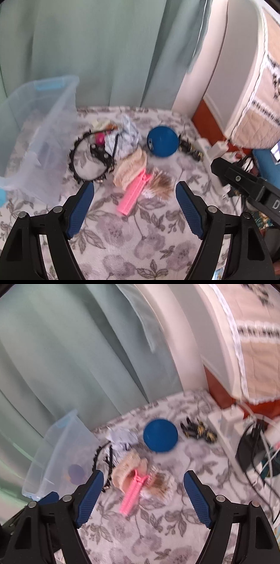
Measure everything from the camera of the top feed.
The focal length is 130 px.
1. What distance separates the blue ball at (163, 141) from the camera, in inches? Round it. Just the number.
12
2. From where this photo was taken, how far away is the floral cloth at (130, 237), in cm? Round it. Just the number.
21
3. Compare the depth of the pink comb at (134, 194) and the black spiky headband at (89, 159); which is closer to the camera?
pink comb
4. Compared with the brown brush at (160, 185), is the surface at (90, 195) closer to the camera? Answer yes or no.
yes
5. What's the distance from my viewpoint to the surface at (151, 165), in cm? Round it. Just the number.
33
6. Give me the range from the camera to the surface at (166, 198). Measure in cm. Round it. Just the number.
28
